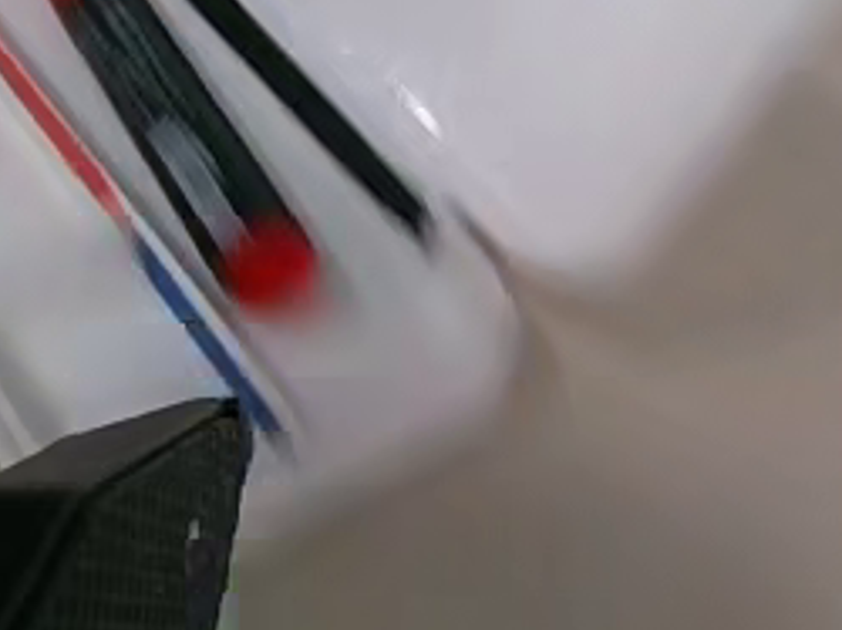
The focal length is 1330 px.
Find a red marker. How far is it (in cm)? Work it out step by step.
Position in the image: (254, 240)
Edges: (128, 127), (201, 79)
Apparent size = √((201 - 128)² + (127 - 79)²) = 87 px
Actual size ≈ 1.8 cm
Depth = focal length × actual size / apparent size = 1330 × 1.8 / 87 = 27.5 cm
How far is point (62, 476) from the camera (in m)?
0.077
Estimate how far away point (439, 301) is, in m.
0.252
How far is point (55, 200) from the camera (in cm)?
25.5
